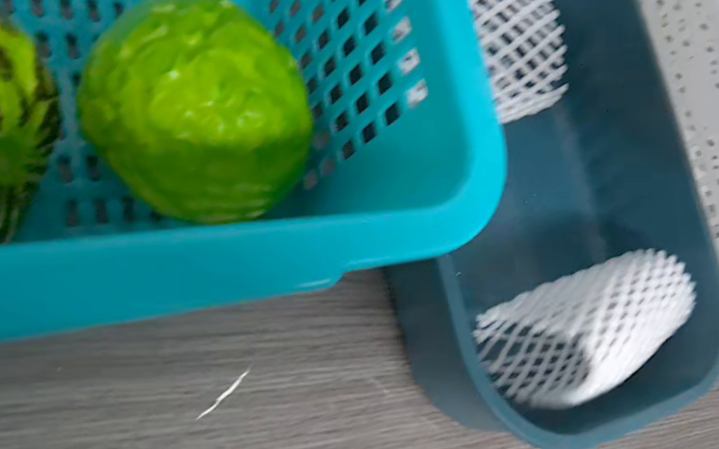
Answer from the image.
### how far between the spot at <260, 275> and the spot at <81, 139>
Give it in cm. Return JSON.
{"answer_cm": 12.9}

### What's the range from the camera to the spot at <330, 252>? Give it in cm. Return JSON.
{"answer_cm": 14.4}

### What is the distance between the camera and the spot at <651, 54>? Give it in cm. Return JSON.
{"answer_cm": 29.2}

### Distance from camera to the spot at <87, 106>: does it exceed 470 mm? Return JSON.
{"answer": false}

